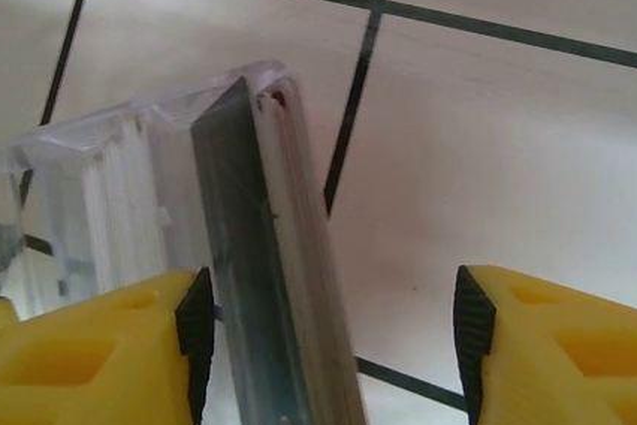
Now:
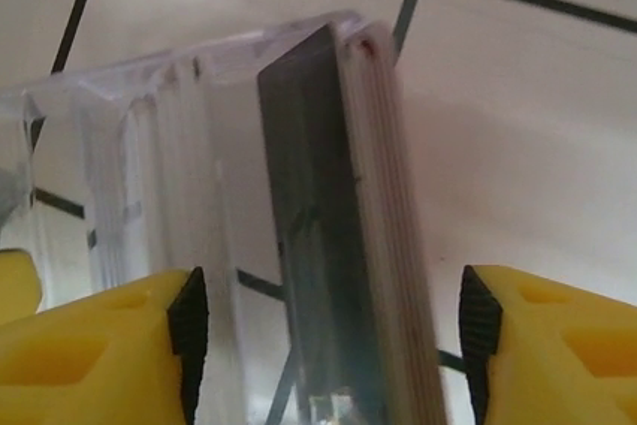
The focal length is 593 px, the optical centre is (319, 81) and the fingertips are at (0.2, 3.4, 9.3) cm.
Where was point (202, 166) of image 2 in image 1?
[148, 213]
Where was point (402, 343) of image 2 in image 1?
[323, 372]
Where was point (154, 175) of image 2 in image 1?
[104, 227]
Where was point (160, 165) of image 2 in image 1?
[109, 217]
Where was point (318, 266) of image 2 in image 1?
[235, 304]
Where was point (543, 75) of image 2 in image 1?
[502, 101]
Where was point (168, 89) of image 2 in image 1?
[113, 142]
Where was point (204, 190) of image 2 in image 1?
[150, 235]
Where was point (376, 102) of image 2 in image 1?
[290, 150]
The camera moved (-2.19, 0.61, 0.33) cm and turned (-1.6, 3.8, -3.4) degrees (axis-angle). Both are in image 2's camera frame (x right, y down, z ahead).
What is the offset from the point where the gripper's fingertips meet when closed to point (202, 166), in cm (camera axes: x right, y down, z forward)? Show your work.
In image 1: (148, 213)
Lens distortion: small
Corrected for the turn = (148, 213) rotated by (1.6, -3.8, 3.4) degrees = (98, 187)
Disparity in x = 98 - 202 = -104 px
Pixels from centre = 98 - 319 = -221 px
Depth = (focal length × move right - pixels from centre × move ahead) / disparity = (593 × (-2.19) - (-221) × 0.33) / (-104) = (-1298.67 - (-72.93)) / (-104) = -1225.74 / (-104) = 11.8 cm
Right of the camera = (x - centre x) × depth / focal length = (202 - 319) × 11.8 / 593 = -2.3 cm
Down from the camera = (y - centre y) × depth / focal length = (166 - 81) × 11.8 / 593 = 1.7 cm
Offset = (right, down, depth) - fingertips = (-2.3, 1.7, 11.8) - (0.2, 3.4, 9.3) = (-2.5, -1.7, 2.5) cm
Between the fingers? no
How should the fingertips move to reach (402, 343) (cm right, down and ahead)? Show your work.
In image 1: (323, 372)
Lens distortion: small
Corrected for the turn = (323, 372) rotated by (1.6, -3.8, 3.4) degrees = (267, 351)
Disparity in x = 267 - 402 = -135 px
Pixels from centre = 267 - 319 = -52 px
Depth = (focal length × move right - pixels from centre × move ahead) / disparity = (593 × (-2.19) - (-52) × 0.33) / (-135) = (-1298.67 - (-17.16)) / (-135) = -1281.51 / (-135) = 9.5 cm
Right of the camera = (x - centre x) × depth / focal length = (402 - 319) × 9.5 / 593 = 1.3 cm
Down from the camera = (y - centre y) × depth / focal length = (343 - 81) × 9.5 / 593 = 4.2 cm
Offset = (right, down, depth) - fingertips = (1.3, 4.2, 9.5) - (0.2, 3.4, 9.3) = (1.1, 0.8, 0.2) cm
Between the fingers? yes
